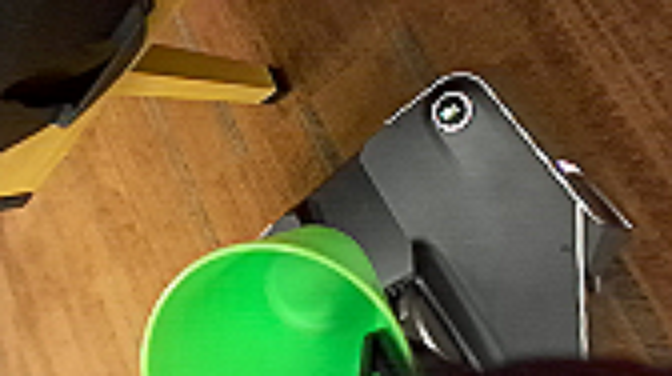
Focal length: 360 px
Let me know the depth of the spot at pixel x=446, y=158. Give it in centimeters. The depth of the spot at pixel x=446, y=158 is 51.8 centimeters.
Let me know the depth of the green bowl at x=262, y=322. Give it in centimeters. The depth of the green bowl at x=262, y=322 is 17.1 centimeters.
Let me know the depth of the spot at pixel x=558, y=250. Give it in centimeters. The depth of the spot at pixel x=558, y=250 is 43.7 centimeters.
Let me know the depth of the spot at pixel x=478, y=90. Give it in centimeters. The depth of the spot at pixel x=478, y=90 is 48.2 centimeters.
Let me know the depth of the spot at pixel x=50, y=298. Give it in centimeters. The depth of the spot at pixel x=50, y=298 is 179.5 centimeters.
